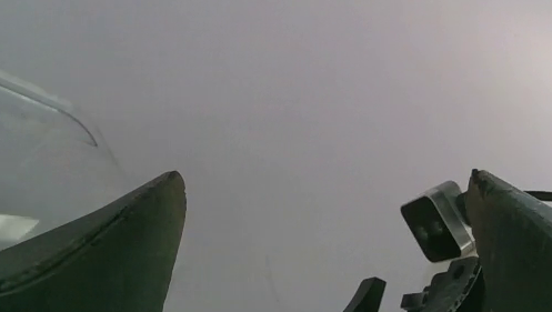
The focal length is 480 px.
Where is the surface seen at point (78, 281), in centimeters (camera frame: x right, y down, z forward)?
(-3.5, 2.2, 9.2)

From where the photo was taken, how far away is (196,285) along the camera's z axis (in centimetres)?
54.1

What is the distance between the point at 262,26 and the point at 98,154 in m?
0.210

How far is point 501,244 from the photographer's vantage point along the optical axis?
0.114m

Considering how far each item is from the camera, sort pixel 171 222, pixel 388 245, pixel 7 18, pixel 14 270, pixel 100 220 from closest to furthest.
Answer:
pixel 14 270, pixel 100 220, pixel 171 222, pixel 7 18, pixel 388 245

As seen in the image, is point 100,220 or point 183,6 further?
point 183,6

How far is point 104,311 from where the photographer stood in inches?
4.05

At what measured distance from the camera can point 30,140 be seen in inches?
19.48

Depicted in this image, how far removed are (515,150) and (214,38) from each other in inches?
14.12

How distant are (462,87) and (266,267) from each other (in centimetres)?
29.2

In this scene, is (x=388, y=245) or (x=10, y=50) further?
(x=388, y=245)

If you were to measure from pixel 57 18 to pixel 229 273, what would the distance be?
310 mm

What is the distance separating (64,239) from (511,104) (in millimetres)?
517

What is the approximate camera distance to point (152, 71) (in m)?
0.481

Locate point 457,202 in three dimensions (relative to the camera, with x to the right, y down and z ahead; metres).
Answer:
(0.106, 0.027, 0.271)

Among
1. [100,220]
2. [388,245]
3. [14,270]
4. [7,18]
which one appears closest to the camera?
[14,270]

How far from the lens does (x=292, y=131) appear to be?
0.503m

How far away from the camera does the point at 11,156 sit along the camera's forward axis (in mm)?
498

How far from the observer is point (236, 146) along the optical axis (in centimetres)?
50.4

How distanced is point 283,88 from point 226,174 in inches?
4.29

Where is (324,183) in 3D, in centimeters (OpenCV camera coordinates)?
(5.4, 2.9, 51.7)

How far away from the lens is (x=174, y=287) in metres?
0.541

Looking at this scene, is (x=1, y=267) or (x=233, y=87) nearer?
(x=1, y=267)
